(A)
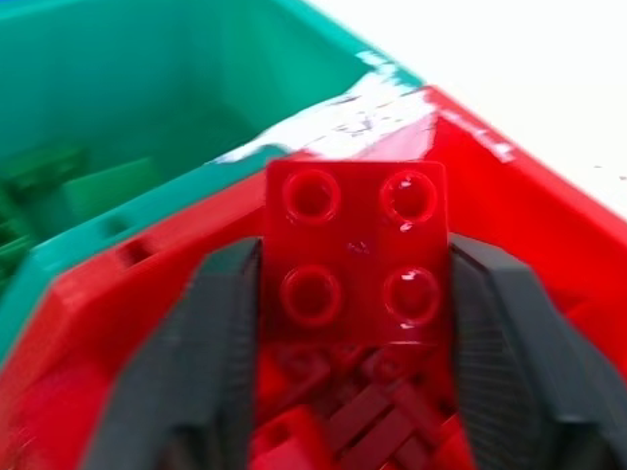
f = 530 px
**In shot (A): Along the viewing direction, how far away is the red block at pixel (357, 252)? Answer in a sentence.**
The red block at pixel (357, 252) lies at roughly 8.8 cm from the camera.

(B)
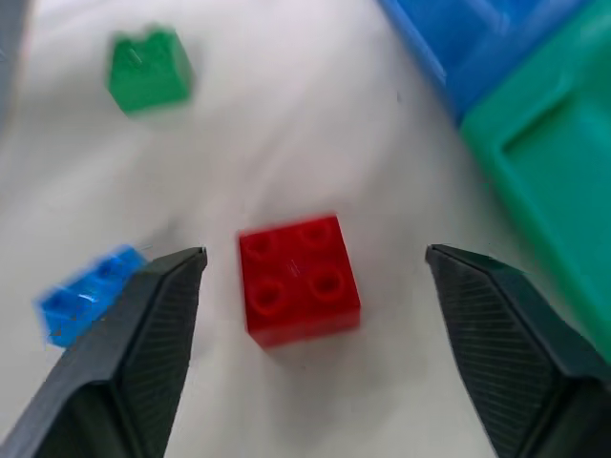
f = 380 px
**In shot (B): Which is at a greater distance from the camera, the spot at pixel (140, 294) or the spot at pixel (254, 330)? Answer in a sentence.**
Comparing the spot at pixel (254, 330) and the spot at pixel (140, 294), the more distant object is the spot at pixel (254, 330).

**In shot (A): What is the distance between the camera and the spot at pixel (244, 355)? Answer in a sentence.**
Seen from the camera, the spot at pixel (244, 355) lies at a depth of 7.0 cm.

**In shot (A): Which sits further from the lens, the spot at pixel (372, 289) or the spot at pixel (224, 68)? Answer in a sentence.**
Of the spot at pixel (224, 68) and the spot at pixel (372, 289), the camera is farther from the spot at pixel (224, 68).

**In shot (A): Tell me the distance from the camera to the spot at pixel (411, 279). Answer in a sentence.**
From the lens, the spot at pixel (411, 279) is about 8.7 cm away.

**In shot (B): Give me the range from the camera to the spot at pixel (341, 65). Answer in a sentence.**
From where the picture was taken, the spot at pixel (341, 65) is about 18.3 cm away.

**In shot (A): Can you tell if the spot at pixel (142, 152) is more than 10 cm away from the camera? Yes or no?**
yes

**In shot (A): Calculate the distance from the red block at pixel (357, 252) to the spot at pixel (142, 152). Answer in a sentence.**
The distance of the red block at pixel (357, 252) from the spot at pixel (142, 152) is about 19.5 cm.

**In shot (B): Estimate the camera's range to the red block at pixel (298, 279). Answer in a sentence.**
In camera coordinates, the red block at pixel (298, 279) has a depth of 10.9 cm.

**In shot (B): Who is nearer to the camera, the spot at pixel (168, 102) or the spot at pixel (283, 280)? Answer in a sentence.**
Checking the spot at pixel (168, 102) against the spot at pixel (283, 280), the one with less depth is the spot at pixel (283, 280).

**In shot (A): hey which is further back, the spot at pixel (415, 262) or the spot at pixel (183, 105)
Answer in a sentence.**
Ranking the spot at pixel (415, 262) and the spot at pixel (183, 105) by depth, the farther comes out as the spot at pixel (183, 105).

